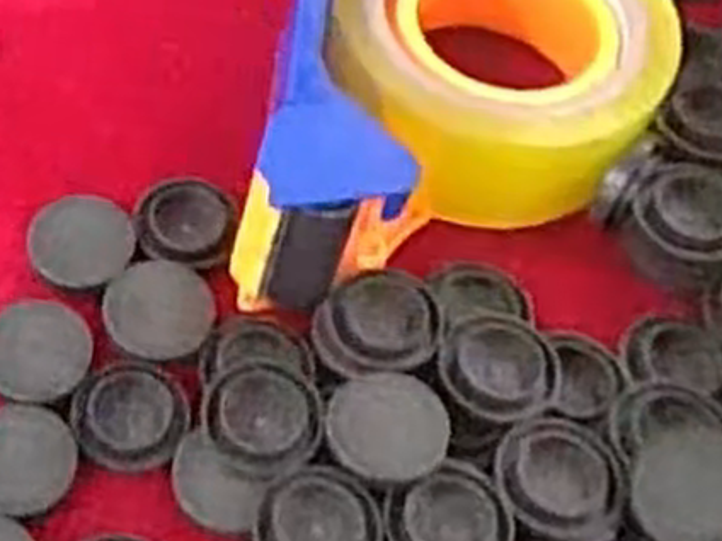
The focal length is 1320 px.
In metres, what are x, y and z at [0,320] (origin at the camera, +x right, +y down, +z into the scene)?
(-0.106, 0.015, 0.379)

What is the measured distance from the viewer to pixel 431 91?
0.41 m

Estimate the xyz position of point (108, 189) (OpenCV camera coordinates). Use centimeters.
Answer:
(-8.5, -2.7, 43.9)

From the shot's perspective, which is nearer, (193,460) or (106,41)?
(193,460)

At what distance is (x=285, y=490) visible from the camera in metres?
0.36

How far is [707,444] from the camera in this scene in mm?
390

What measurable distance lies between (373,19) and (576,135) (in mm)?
71

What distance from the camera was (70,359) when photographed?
37.6cm

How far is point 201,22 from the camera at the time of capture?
0.48 metres

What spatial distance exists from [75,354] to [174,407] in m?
0.03

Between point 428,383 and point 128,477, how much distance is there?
0.09 meters

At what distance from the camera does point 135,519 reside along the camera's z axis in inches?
14.15

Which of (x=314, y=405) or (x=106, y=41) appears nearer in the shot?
(x=314, y=405)

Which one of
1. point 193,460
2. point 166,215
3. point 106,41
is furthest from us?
point 106,41

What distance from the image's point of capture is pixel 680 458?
1.270ft

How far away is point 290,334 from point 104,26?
15.3 cm

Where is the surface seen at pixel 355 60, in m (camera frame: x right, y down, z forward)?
(-0.003, -0.064, 0.408)

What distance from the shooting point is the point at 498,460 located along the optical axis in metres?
0.38

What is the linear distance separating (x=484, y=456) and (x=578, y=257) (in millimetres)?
80

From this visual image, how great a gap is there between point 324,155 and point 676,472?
0.13 meters

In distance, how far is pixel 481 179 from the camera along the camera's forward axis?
0.42m

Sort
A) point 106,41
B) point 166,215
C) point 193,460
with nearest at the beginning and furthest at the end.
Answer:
point 193,460 < point 166,215 < point 106,41
